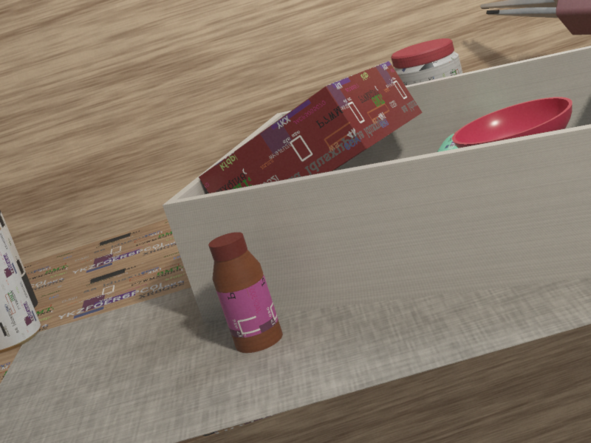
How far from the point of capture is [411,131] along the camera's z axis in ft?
3.35

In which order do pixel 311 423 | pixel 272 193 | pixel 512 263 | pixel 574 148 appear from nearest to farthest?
pixel 574 148
pixel 512 263
pixel 272 193
pixel 311 423

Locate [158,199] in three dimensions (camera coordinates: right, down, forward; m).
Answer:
(-0.204, -0.032, 1.348)

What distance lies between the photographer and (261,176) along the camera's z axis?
83.8cm

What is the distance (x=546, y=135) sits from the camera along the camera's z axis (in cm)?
68.1

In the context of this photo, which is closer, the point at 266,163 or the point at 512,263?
the point at 512,263

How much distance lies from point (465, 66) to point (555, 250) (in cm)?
69.5

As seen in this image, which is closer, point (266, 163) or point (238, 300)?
point (238, 300)

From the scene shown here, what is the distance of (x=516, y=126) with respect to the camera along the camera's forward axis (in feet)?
2.72

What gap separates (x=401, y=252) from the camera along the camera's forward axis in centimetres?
75.7

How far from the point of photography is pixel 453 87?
3.232ft

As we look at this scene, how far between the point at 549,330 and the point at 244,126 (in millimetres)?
764

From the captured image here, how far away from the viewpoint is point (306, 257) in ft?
2.59

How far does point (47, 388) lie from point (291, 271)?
0.798ft

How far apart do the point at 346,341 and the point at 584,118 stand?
402mm

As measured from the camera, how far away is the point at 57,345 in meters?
0.90

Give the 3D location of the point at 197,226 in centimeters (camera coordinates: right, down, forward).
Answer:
(-8.8, 0.4, 81.4)
